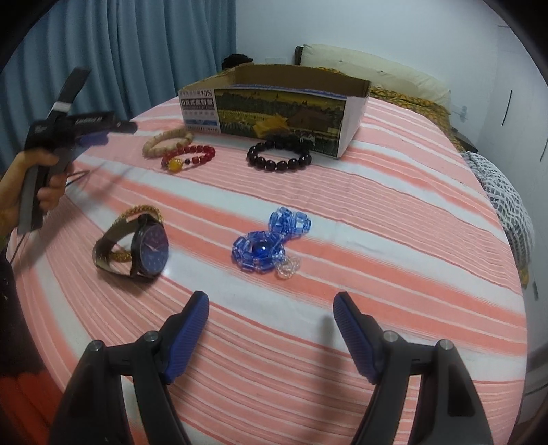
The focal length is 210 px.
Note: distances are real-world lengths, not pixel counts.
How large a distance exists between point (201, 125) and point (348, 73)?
6.925 feet

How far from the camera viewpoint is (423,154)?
280mm

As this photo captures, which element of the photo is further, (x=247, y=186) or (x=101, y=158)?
(x=101, y=158)

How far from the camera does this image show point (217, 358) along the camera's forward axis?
110 millimetres

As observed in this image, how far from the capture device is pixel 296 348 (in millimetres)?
114

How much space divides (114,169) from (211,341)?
311 mm

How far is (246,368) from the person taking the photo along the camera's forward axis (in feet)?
0.350

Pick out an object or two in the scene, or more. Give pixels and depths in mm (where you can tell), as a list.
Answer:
- watch (137,250): 121 mm
- gold bracelet (140,209)
- wooden bead bracelet (168,140)
- black bead bracelet (279,157)
- red bead bracelet (190,157)
- cardboard box (274,110): 234 mm

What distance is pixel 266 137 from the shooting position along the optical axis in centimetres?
27.3

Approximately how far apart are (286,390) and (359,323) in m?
0.061

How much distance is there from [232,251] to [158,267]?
2.37 inches

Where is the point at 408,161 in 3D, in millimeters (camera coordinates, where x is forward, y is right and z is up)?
(256, 212, 116)

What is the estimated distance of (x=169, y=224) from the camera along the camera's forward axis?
0.181 meters

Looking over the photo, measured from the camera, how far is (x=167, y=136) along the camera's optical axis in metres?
0.308

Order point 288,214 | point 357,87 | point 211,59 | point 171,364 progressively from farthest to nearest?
point 211,59
point 357,87
point 288,214
point 171,364

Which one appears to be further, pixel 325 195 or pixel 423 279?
pixel 325 195

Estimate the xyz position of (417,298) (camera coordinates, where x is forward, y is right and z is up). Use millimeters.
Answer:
(129, 115, -48)

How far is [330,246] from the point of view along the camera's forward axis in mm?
163
